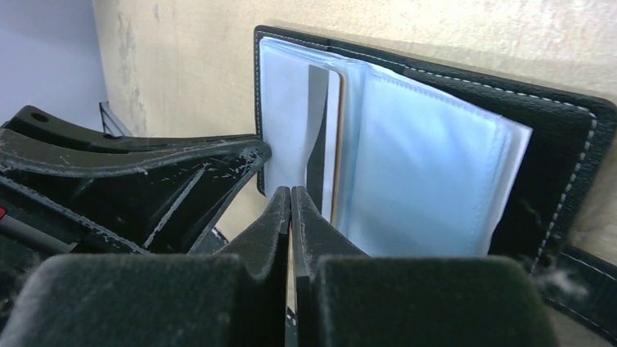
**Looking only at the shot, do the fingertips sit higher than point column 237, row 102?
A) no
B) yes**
A

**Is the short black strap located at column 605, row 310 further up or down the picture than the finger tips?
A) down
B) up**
A

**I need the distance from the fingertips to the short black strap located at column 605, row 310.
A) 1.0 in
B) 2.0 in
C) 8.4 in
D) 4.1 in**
D

